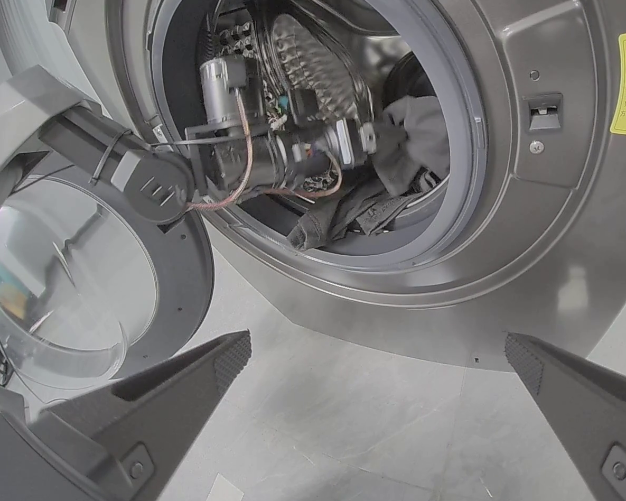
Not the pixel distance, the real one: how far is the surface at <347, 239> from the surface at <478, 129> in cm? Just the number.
22.9

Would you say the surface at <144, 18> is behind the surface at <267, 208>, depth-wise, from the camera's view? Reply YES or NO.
NO.

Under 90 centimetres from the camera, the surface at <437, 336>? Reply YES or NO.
YES.

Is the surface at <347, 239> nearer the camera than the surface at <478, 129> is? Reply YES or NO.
NO.

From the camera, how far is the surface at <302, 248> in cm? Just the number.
34.7

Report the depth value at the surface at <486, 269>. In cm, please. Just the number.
21.4

